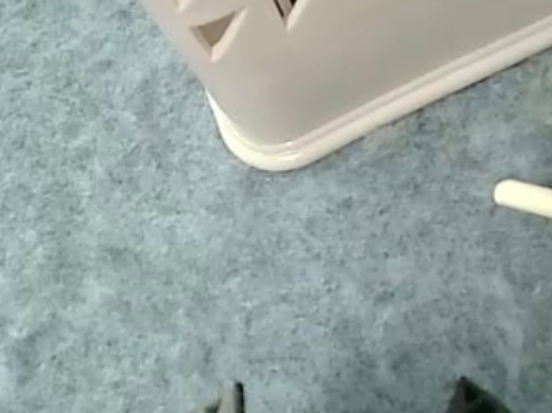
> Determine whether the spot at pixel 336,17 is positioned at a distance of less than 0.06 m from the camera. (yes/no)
no
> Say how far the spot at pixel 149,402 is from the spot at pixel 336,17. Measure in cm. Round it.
Around 9 cm.
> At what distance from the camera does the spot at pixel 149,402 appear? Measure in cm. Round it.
It's roughly 17 cm from the lens.
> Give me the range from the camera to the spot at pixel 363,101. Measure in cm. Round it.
The camera is 17 cm from the spot at pixel 363,101.
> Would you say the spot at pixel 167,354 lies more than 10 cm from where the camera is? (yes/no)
yes
